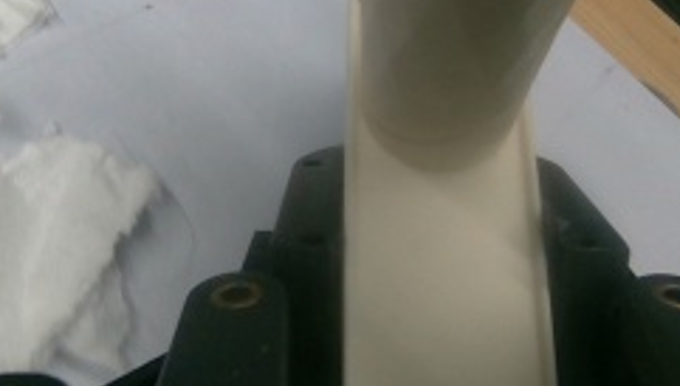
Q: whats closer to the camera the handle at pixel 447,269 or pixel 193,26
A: handle at pixel 447,269
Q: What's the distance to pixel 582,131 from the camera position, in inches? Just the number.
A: 9.2
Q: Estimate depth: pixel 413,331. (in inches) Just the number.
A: 3.2
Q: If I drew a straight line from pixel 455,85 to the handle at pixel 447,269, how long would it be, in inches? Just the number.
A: 1.0
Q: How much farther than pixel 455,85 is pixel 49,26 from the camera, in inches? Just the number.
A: 4.0
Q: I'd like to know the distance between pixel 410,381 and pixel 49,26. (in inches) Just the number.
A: 6.2
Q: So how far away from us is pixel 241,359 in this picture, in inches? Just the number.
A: 2.5
